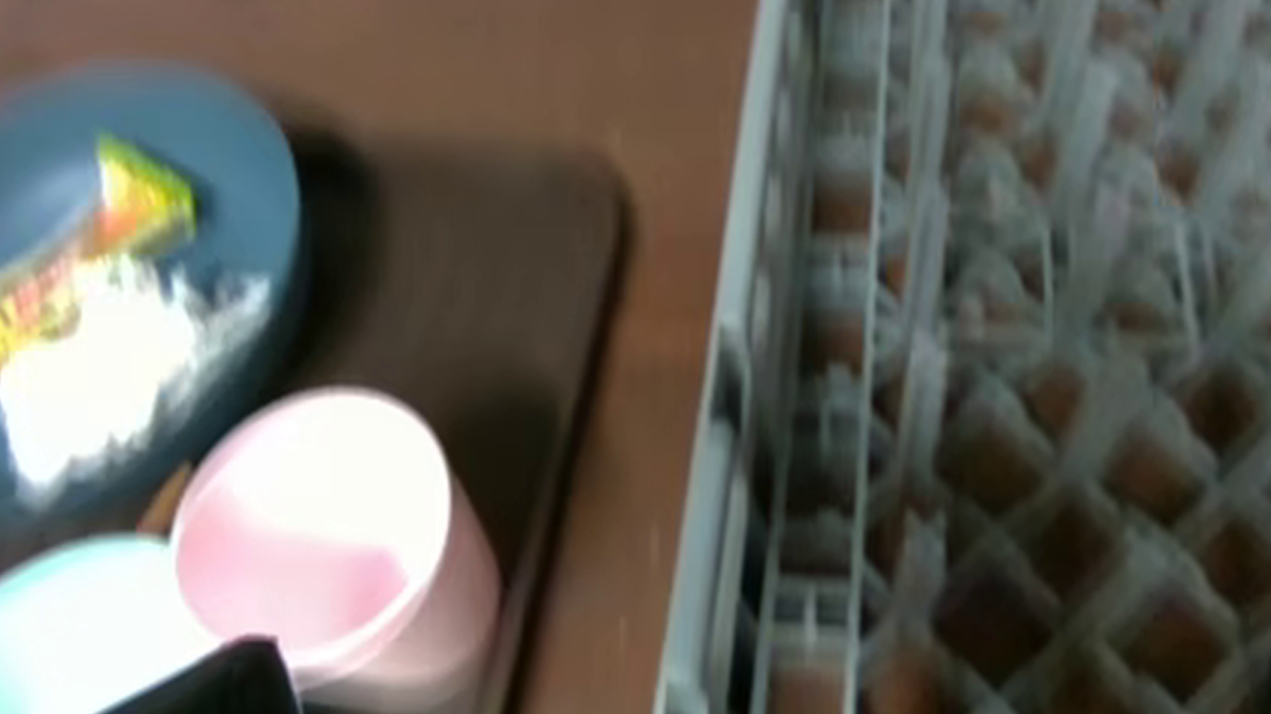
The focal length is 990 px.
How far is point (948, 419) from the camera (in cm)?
34.2
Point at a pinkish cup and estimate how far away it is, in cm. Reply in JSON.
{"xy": [331, 549], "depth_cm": 29.8}
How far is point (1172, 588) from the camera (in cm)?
31.2
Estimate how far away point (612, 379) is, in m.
0.371
